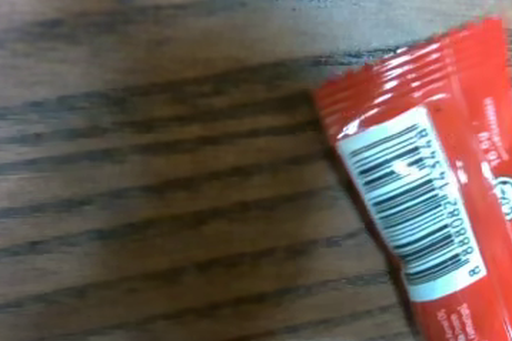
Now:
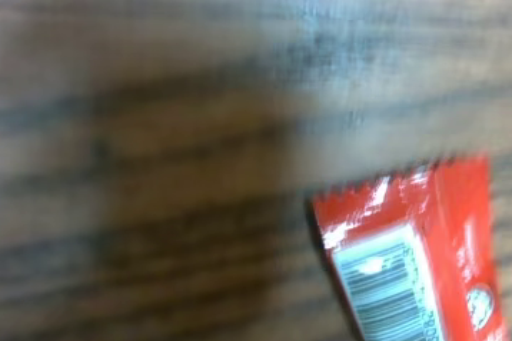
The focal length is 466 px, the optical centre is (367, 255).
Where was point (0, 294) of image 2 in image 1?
[21, 155]
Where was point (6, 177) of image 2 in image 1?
[23, 20]
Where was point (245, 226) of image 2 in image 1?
[277, 91]
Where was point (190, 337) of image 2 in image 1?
[219, 215]
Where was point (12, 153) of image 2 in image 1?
out of view
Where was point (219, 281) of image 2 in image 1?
[250, 154]
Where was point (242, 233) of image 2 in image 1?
[274, 99]
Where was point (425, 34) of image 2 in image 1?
out of view
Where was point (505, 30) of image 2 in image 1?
out of view
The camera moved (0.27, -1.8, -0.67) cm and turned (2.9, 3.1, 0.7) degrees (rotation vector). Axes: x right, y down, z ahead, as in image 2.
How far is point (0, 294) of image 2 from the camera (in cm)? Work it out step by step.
Same point in image 1: (21, 155)
Lens distortion: too large to triangulate
Estimated depth ≈ 7.7 cm
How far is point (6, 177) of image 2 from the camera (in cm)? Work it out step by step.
Same point in image 1: (23, 20)
Lens distortion: too large to triangulate
Estimated depth ≈ 7.2 cm
